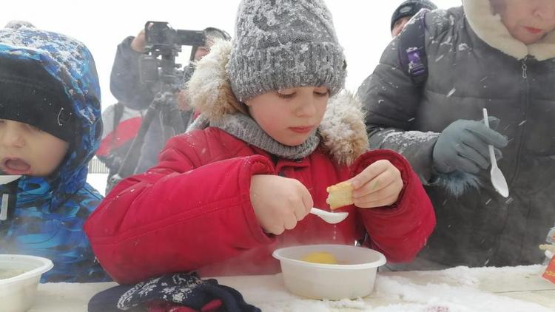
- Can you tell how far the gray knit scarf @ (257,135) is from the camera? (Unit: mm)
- Approx. 1240 millimetres.
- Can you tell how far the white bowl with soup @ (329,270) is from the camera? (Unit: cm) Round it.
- Approx. 105 centimetres.
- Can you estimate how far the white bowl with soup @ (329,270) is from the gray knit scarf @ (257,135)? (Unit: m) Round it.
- Approx. 0.30 metres.
